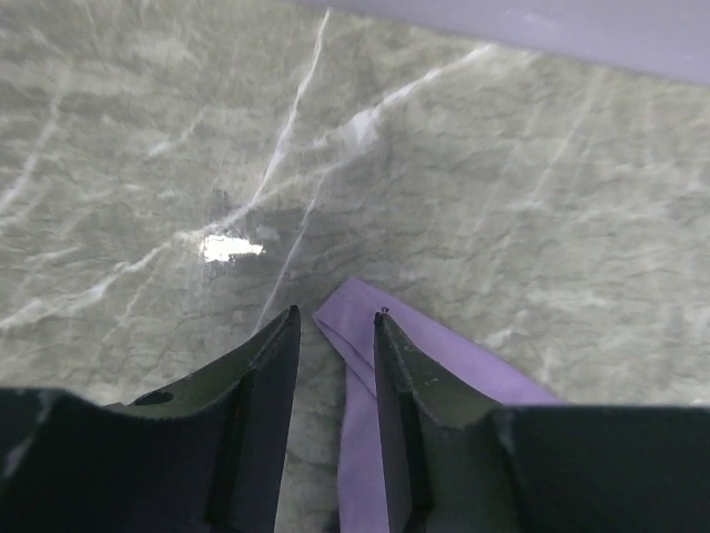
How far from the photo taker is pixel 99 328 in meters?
0.16

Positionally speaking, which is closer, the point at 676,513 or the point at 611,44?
the point at 676,513

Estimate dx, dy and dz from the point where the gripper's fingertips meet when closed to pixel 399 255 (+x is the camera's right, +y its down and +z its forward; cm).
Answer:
(2.5, -2.3, 2.9)

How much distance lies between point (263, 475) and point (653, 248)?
0.634ft

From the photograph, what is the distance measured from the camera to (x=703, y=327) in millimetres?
202

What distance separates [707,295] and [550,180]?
0.10 metres

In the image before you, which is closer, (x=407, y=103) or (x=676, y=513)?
(x=676, y=513)

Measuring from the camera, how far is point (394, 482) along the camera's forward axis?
0.268 ft

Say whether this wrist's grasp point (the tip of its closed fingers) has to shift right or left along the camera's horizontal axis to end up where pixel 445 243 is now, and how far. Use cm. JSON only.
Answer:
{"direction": "right", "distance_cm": 4.4}

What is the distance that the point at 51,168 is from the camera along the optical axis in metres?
0.16

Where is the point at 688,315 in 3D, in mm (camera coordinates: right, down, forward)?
(156, 22, 200)

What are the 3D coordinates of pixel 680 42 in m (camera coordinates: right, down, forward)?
(0.143, -0.099, 0.188)

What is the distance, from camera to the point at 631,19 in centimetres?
18.4

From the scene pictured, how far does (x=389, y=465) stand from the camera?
0.09 metres

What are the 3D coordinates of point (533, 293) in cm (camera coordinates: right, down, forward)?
(7.8, 1.1, 18.8)

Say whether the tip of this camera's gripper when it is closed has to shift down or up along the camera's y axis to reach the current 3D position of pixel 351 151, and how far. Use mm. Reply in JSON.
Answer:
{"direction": "up", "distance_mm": 64}

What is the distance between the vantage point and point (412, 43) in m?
0.17

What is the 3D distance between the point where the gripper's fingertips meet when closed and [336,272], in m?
0.03

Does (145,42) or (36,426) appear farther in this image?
(145,42)

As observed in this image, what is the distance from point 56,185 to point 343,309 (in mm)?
116

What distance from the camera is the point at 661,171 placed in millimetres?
193

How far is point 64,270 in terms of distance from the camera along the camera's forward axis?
0.16 metres

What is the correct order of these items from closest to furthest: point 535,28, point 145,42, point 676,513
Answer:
1. point 676,513
2. point 145,42
3. point 535,28

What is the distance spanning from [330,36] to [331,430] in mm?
157

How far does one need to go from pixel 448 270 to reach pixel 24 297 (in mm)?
163

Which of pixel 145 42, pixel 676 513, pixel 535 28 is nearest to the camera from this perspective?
pixel 676 513

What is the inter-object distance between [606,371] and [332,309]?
0.13 m
